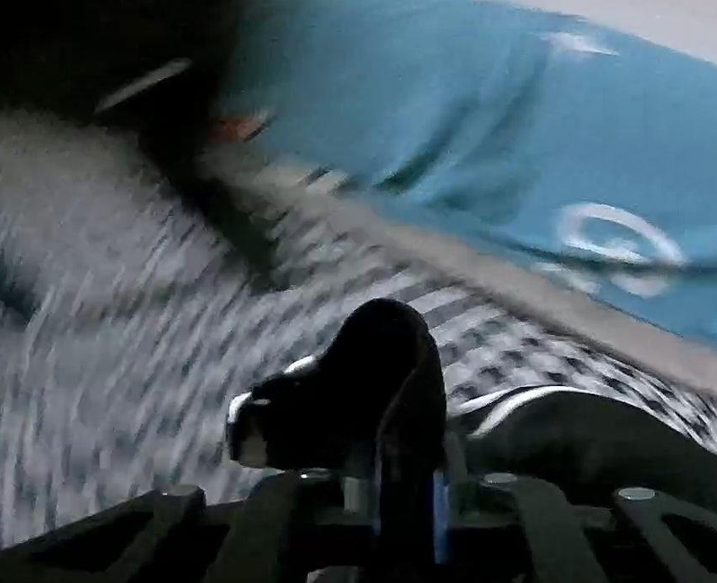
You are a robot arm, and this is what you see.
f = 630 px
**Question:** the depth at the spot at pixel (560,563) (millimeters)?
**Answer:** 68 millimeters

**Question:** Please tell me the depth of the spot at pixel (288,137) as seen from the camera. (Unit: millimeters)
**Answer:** 472 millimeters

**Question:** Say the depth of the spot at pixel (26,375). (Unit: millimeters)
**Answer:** 220 millimeters

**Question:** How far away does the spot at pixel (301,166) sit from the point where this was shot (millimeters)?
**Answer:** 441 millimeters

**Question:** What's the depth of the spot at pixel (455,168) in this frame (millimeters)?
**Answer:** 406 millimeters

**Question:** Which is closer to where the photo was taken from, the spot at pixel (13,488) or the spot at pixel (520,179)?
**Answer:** the spot at pixel (13,488)

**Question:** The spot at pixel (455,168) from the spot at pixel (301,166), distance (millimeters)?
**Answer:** 109 millimeters

